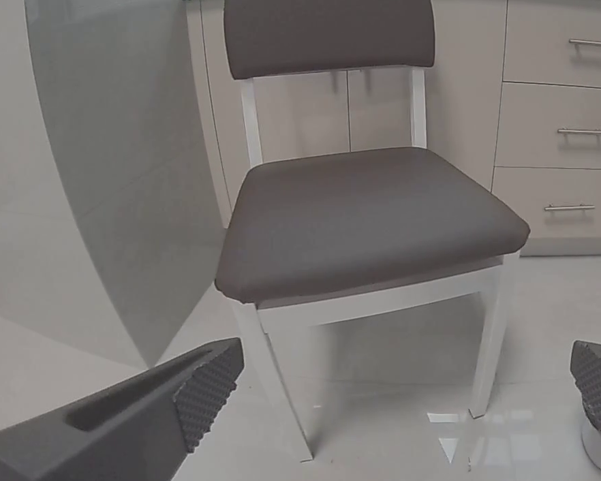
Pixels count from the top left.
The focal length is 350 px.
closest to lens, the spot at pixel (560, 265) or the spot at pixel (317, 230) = The spot at pixel (317, 230)
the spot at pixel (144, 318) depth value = 815 millimetres
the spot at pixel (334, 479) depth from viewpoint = 580 millimetres
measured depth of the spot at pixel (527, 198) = 807 millimetres
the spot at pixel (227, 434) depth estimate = 686 millimetres
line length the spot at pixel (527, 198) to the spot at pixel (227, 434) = 904 millimetres
